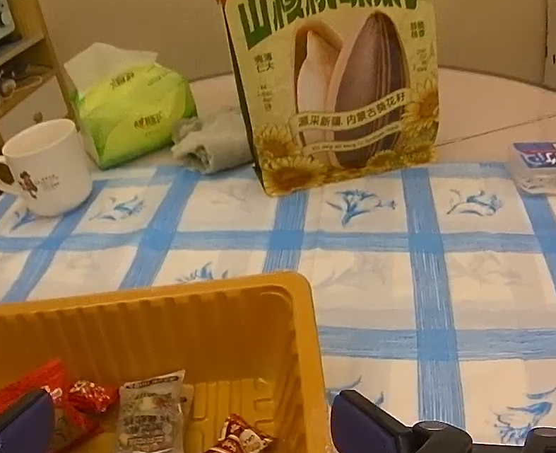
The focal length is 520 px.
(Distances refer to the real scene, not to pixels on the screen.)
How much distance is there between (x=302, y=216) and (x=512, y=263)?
0.630 ft

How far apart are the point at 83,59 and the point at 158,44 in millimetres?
716

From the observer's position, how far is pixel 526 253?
411 mm

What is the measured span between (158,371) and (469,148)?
1.345ft

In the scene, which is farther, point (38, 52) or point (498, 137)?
point (38, 52)

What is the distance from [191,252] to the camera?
45.9cm

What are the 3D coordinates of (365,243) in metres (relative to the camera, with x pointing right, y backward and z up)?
(0.074, -0.442, -0.013)

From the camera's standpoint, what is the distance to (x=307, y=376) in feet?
0.839

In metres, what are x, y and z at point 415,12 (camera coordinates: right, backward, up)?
(0.129, -0.442, 0.193)

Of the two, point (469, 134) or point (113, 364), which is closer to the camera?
point (113, 364)

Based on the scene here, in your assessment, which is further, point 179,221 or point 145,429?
point 179,221

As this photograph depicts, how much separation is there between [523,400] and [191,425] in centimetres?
21.4

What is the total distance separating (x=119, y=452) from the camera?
26.3cm

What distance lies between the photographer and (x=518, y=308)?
0.362 m

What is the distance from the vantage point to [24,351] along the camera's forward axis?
0.327m

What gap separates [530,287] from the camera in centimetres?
37.8

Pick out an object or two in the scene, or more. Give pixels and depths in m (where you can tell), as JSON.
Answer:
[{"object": "red-brown candy", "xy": [230, 451], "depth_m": 0.274}, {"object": "orange plastic tray", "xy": [124, 302], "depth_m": 0.316}, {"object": "small box", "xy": [552, 168], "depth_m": 0.458}, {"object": "clear nut packet", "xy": [150, 422]}, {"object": "tall sunflower-seed bag", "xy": [333, 58], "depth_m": 0.451}]

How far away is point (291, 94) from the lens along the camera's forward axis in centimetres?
45.5
